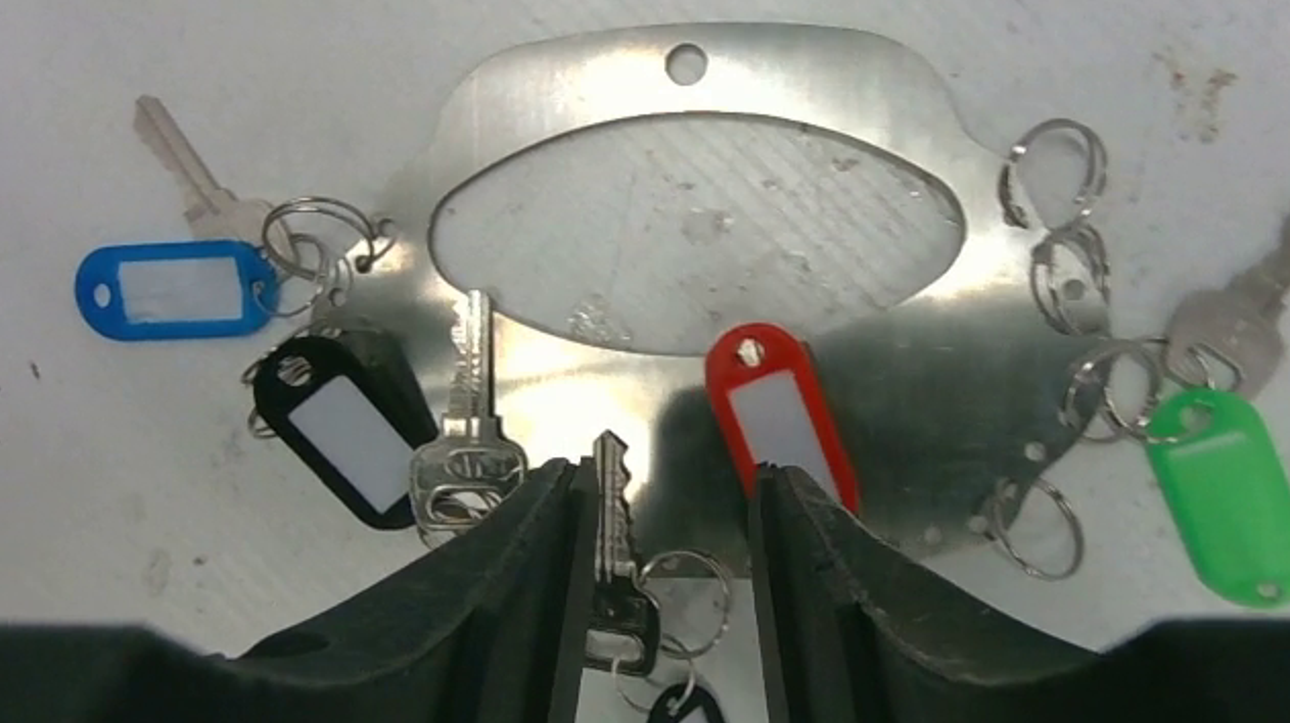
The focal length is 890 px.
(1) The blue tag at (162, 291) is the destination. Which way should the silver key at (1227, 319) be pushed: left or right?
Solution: left
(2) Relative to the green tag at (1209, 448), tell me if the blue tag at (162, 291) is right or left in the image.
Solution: left
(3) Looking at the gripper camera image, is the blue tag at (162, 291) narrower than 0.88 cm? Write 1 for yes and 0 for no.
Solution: 0
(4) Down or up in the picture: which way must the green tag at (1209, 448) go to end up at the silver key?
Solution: up
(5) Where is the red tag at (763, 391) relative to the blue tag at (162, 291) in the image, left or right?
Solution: right
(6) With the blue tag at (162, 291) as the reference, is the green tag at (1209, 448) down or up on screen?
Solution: down
